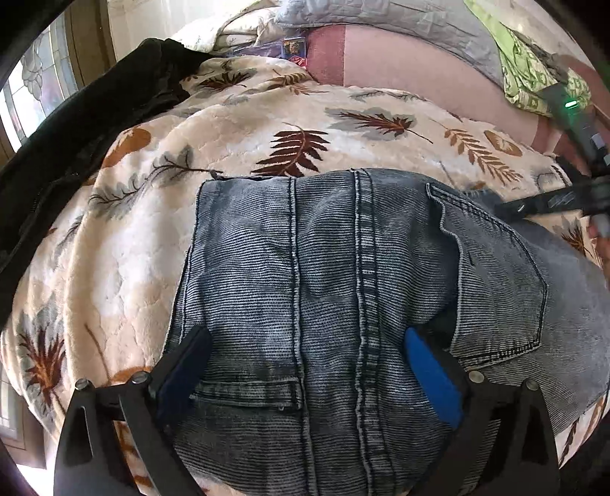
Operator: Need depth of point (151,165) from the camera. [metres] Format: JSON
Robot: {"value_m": 0.183}
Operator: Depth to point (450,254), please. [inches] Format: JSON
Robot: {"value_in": 4.5}
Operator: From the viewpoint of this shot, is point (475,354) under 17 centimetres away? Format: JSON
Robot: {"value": true}
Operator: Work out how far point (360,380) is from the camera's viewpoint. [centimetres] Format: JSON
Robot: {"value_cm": 8.9}
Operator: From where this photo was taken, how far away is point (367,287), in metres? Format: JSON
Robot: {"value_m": 0.101}
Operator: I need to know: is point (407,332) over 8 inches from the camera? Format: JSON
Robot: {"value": false}
